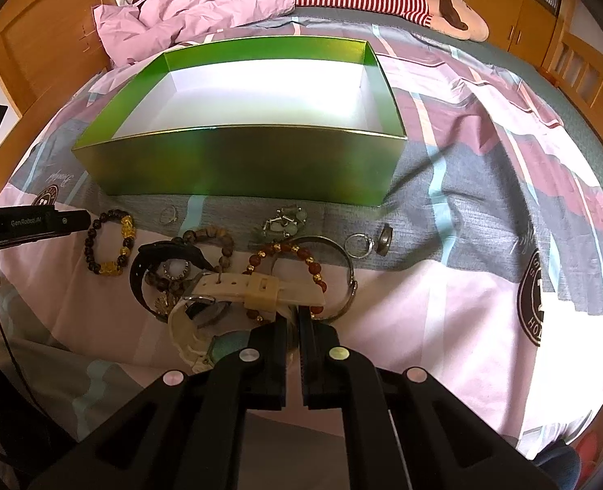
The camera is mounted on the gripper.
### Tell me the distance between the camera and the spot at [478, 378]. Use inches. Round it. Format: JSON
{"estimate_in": 5}

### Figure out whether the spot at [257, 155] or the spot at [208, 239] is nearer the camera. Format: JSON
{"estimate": "spot at [257, 155]"}

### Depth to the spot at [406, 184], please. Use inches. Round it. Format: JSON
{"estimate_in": 8}

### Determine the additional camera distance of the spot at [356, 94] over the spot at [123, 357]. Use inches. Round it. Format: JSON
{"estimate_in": 5}

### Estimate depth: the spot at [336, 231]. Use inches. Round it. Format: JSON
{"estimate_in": 7}

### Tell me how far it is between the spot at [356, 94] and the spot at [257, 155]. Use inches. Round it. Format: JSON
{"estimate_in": 8}

